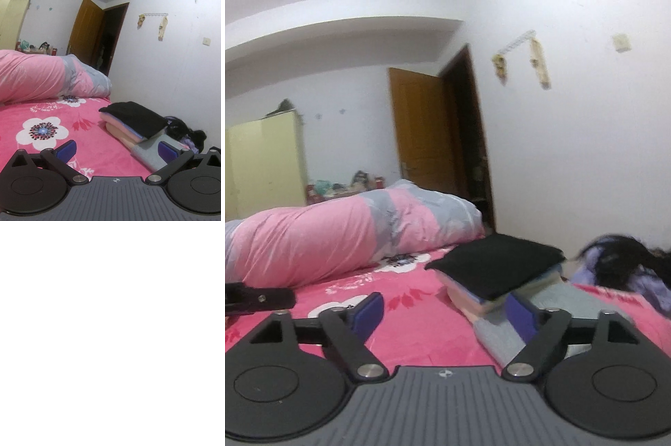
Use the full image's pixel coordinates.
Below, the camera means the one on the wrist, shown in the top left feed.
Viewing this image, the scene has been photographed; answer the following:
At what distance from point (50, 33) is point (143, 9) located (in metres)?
1.697

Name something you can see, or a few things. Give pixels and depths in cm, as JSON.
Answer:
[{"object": "bed", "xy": [31, 119], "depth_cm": 55.2}, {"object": "long pink-and-grey rolled quilt", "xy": [31, 76], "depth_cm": 58.9}]

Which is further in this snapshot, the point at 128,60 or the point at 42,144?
the point at 128,60

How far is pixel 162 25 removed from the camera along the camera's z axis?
1.266 m

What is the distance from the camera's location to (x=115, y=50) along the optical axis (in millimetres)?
2020

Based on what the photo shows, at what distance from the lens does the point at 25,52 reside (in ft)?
5.258

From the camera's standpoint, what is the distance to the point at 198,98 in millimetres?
1084

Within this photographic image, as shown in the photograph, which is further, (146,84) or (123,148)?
(146,84)

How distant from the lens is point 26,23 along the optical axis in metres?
1.511

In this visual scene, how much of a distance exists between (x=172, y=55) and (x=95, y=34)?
181.3cm

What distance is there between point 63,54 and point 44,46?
45.3 cm

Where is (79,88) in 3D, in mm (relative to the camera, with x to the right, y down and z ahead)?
(-236, -166, 931)

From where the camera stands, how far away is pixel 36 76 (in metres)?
0.609

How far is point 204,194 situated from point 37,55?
0.882 meters

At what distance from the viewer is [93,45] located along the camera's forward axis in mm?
2489

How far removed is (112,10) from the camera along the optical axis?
2.080 meters

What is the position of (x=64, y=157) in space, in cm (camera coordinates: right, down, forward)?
(-4.3, 4.4, 10.7)
